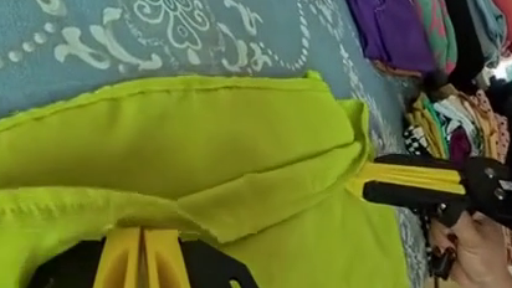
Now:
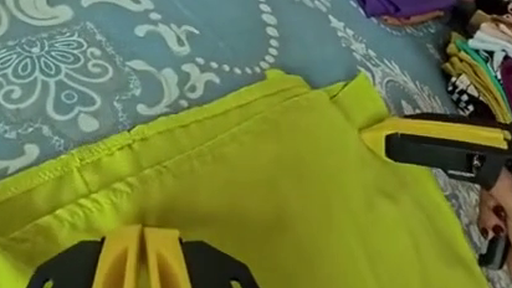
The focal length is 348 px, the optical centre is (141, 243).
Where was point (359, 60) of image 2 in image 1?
[353, 88]
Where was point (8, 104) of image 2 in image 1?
[140, 16]
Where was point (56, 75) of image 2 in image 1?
[174, 10]
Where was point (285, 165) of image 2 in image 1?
[307, 140]
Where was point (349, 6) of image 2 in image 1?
[354, 43]
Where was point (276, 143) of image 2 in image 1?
[305, 123]
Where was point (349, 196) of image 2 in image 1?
[337, 177]
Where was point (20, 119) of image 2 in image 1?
[149, 32]
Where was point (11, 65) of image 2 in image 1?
out of view
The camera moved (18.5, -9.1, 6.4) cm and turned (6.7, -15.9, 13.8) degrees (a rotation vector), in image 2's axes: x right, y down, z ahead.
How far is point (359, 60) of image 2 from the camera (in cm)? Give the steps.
Same point in image 1: (353, 88)
Lens distortion: too large to triangulate
Depth ≈ 55.3 cm
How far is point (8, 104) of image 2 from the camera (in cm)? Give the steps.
Same point in image 1: (140, 16)
Lens distortion: too large to triangulate
Depth ≈ 33.3 cm
